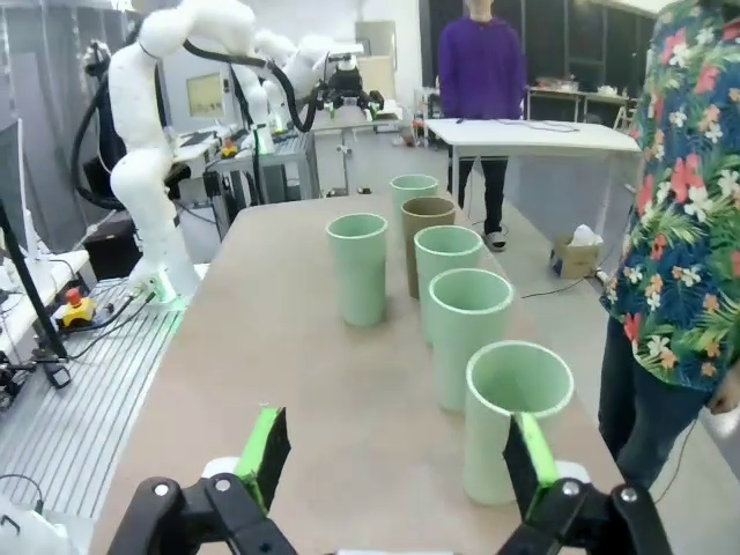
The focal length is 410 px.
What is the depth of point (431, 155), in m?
5.088
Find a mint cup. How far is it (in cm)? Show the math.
Location: (359, 311)
Edges: (356, 214), (356, 325)
Apparent span = 325 - 214 = 111 px
Physical span: about 17.3 cm
Depth = focal length * physical span / apparent span = 410 * 17.3 / 111 = 63.9 cm
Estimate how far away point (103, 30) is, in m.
3.689
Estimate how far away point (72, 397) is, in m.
0.721
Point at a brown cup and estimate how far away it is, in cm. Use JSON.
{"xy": [435, 208], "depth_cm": 66.5}
